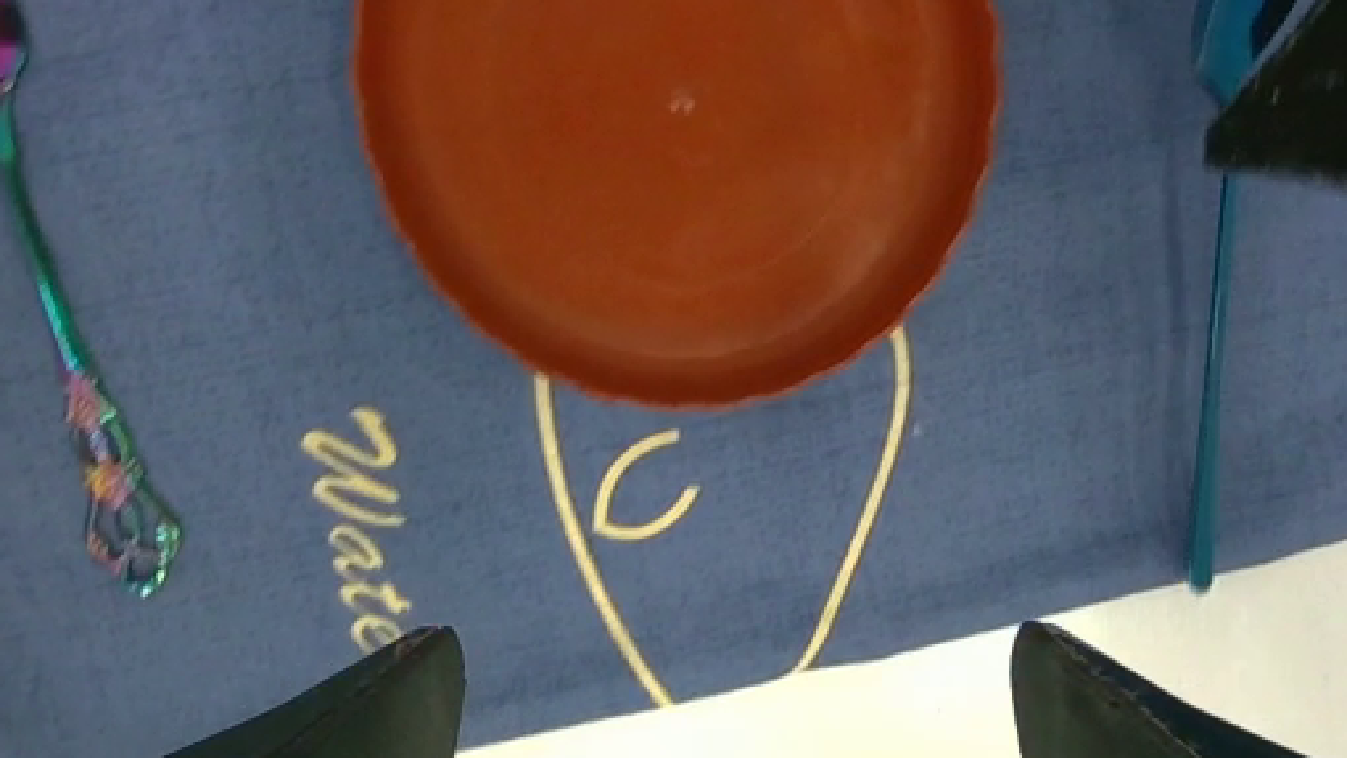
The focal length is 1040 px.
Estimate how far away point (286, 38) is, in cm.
27.3
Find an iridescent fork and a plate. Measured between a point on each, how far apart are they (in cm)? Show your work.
Iridescent fork: pixel (33, 268), depth ≈ 27.5 cm
Plate: pixel (674, 122), depth ≈ 29.4 cm
Gap across the image ≈ 17.8 cm
Depth gap = 29.4 - 27.5 = 1.9 cm
Total distance = √(gap across the image² + depth gap²) = √(17.8² + 1.9²) = 17.9 cm
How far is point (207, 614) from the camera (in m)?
0.304
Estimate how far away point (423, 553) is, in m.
0.310
